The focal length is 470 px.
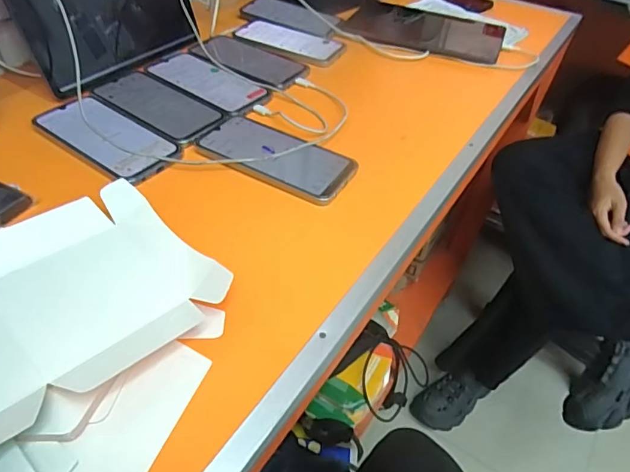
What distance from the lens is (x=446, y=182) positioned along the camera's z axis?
1.653 ft

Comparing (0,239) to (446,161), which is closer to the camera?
(0,239)

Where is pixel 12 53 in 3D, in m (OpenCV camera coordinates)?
(-0.403, -0.243, 0.616)

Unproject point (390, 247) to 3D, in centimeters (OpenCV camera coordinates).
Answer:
(6.8, 1.0, 42.5)

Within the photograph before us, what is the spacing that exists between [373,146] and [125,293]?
1.028 ft

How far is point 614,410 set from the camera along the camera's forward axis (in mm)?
769

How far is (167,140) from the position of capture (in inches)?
20.49

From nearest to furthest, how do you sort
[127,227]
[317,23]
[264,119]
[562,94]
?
1. [127,227]
2. [264,119]
3. [317,23]
4. [562,94]

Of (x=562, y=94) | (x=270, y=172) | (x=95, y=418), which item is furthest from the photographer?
(x=562, y=94)

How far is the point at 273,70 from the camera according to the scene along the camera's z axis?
65.7cm

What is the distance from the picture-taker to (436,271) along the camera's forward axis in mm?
1239

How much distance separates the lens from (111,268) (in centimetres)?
37.7

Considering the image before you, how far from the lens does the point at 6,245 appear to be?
36.5 cm

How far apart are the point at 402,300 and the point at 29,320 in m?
0.981

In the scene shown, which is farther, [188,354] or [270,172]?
[270,172]

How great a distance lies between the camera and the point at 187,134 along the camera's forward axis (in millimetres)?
532

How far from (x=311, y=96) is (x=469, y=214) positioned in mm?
739

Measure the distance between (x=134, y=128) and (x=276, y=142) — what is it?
16.1cm

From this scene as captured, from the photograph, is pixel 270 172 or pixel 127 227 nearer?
pixel 127 227

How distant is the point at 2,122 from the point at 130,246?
0.275 meters

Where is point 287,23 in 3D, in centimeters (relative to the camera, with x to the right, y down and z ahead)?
(-4.6, -35.4, 77.8)

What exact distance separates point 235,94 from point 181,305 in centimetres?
33.7

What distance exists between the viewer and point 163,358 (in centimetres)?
33.6
